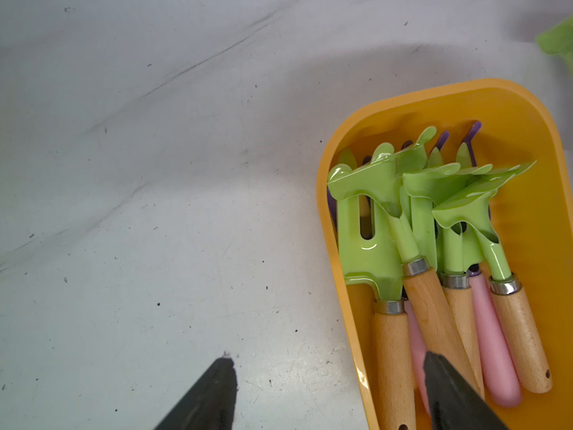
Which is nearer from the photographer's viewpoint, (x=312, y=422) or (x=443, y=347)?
(x=443, y=347)

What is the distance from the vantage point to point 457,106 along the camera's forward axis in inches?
6.63

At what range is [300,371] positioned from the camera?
8.89 inches

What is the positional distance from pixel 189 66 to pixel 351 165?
13.5 cm

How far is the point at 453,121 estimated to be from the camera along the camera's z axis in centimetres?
18.8

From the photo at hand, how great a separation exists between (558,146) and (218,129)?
0.232m

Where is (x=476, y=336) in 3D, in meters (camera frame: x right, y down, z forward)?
(0.134, 0.080, 0.187)

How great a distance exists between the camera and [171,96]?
0.212 metres

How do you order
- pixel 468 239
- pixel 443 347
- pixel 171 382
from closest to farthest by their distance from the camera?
pixel 443 347 < pixel 468 239 < pixel 171 382

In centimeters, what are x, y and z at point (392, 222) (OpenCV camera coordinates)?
(7.1, 0.4, 18.0)

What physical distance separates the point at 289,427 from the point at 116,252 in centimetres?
17.9

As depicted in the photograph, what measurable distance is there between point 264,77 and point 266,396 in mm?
227

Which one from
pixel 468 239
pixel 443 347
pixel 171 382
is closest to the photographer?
pixel 443 347

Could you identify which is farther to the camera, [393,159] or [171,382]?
[171,382]

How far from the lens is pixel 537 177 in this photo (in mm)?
179

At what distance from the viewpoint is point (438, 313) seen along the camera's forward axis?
0.168 metres

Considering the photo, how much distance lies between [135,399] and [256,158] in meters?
0.184

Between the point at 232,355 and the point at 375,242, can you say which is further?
the point at 232,355

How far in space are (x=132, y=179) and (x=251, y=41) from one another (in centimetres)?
12.7

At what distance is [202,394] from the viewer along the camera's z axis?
80 mm

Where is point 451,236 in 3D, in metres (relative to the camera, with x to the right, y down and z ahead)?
(0.115, 0.014, 0.185)

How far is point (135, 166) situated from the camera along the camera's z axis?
0.699 ft

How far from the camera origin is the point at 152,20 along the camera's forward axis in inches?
8.21
